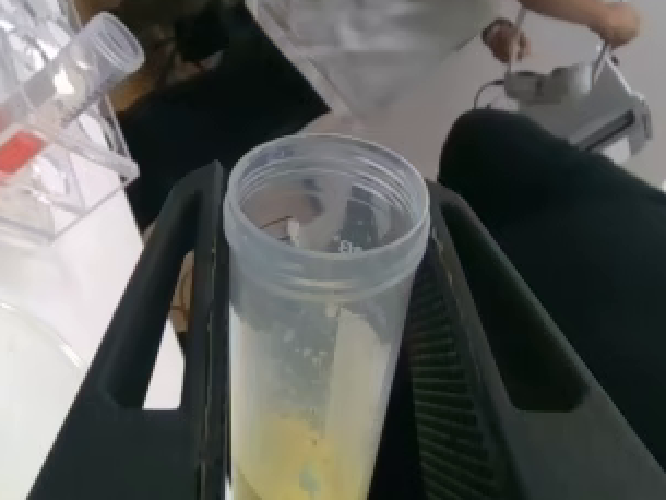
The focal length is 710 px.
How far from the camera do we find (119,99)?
2369 mm

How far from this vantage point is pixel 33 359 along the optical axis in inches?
7.16

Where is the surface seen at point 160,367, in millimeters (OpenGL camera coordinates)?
(-103, -70, -416)

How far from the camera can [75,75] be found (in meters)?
0.321

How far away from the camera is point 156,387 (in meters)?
0.403

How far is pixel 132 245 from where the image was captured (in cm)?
46.6

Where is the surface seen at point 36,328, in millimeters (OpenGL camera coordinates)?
(-81, -22, -186)

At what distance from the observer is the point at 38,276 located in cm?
36.4

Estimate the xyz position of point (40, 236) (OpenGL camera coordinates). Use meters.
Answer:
(-0.164, 0.007, -0.381)

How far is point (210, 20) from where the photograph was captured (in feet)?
8.786

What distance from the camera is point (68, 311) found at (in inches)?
14.62

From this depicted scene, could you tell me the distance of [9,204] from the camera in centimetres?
37.1
